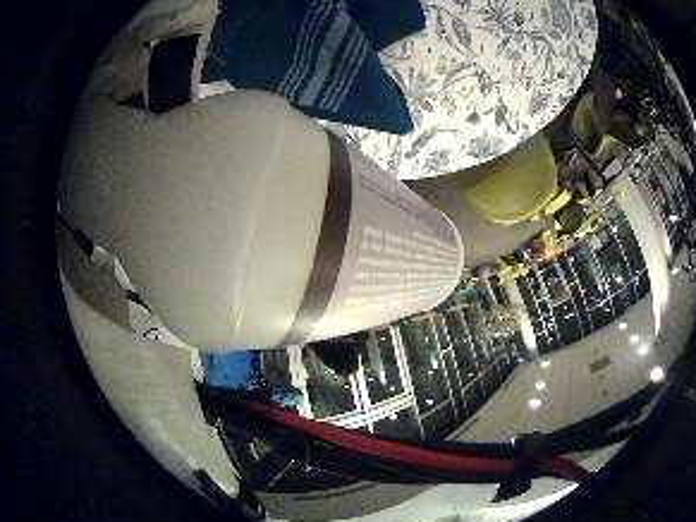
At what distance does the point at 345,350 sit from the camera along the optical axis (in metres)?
1.795

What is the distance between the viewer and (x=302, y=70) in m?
0.115

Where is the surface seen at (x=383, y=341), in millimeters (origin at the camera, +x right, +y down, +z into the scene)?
(722, 1788, 3838)

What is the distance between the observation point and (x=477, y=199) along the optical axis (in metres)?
0.600

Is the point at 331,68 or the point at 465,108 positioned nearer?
the point at 331,68

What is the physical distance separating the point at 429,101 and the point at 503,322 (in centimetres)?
520.8

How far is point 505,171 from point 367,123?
28.11 inches

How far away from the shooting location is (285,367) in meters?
3.578

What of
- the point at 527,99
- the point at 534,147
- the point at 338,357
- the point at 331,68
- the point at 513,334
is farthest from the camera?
the point at 513,334

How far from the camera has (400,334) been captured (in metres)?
3.897

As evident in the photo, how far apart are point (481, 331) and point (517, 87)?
4943 mm

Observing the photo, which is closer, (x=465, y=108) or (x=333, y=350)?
(x=465, y=108)

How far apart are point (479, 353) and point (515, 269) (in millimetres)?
2380

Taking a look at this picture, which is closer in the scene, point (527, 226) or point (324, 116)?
point (324, 116)

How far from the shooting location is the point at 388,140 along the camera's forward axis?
0.937 feet

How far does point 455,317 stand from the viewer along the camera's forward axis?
380.3 centimetres

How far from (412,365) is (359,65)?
180.59 inches

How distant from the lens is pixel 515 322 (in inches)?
128.50

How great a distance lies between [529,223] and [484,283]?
2.363 m

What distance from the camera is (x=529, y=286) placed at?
3309mm

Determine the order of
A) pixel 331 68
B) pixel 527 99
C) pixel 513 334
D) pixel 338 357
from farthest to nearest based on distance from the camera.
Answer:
pixel 513 334 > pixel 338 357 > pixel 527 99 > pixel 331 68

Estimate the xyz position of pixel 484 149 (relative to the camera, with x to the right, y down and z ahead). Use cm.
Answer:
(32.1, -25.6, 29.3)

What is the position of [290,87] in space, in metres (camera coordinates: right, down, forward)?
(-0.070, -0.169, 0.128)
